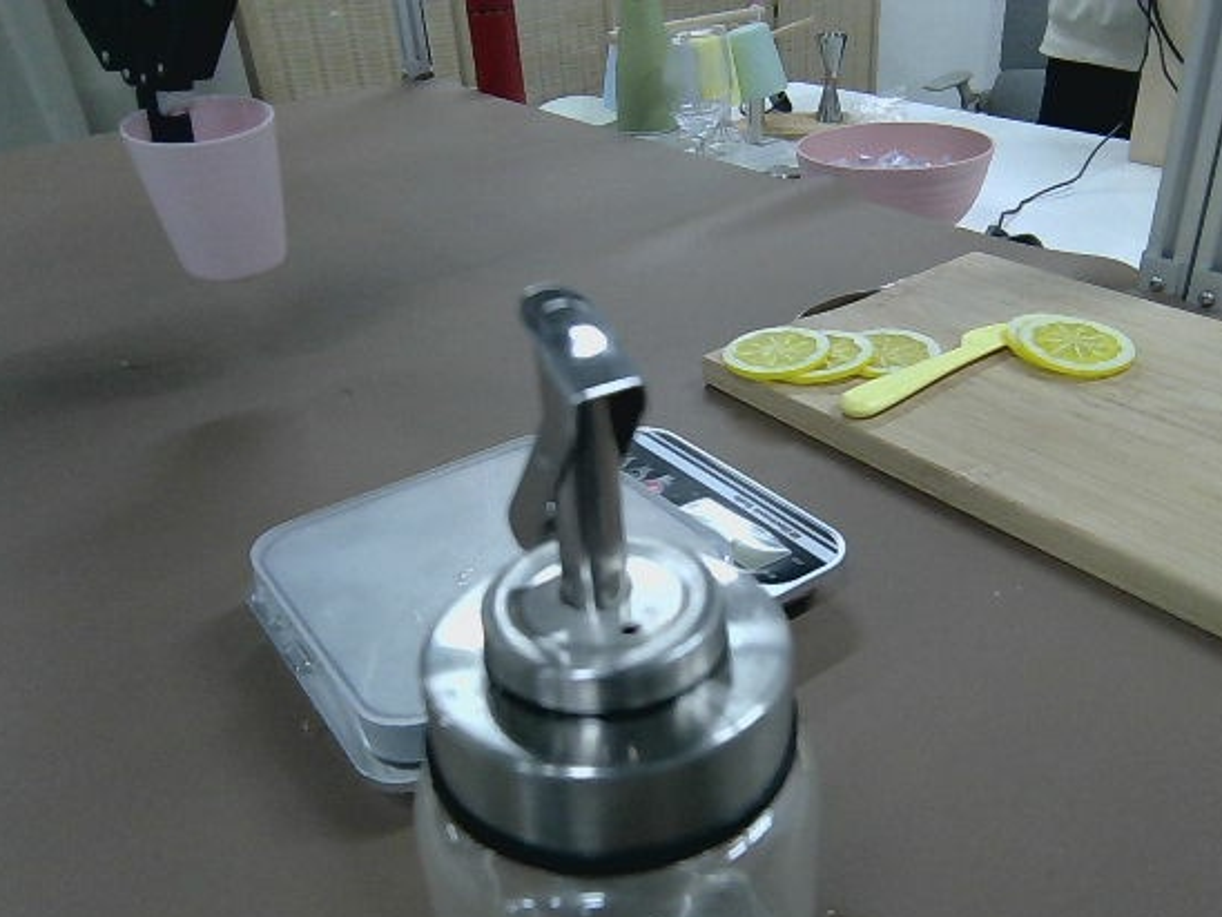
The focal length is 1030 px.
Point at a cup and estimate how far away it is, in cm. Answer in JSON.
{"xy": [212, 188], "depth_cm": 57.0}
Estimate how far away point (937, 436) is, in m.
0.485
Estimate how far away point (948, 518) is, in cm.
45.7
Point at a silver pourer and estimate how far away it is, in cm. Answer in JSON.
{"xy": [609, 681], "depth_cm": 12.7}
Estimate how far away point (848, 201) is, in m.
0.855
